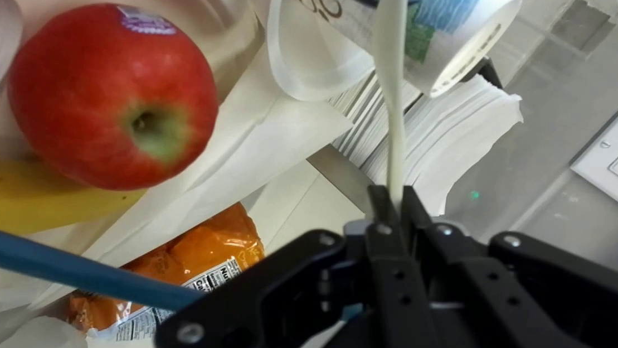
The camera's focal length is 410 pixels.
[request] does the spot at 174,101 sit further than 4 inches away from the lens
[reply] Yes.
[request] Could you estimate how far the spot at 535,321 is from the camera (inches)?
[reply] 3.1 inches.
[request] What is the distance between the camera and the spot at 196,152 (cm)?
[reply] 17.1 centimeters.
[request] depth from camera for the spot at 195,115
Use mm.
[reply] 162 millimeters.
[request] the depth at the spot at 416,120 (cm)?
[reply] 29.3 centimeters.
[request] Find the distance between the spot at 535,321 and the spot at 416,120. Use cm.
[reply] 22.6 centimeters.
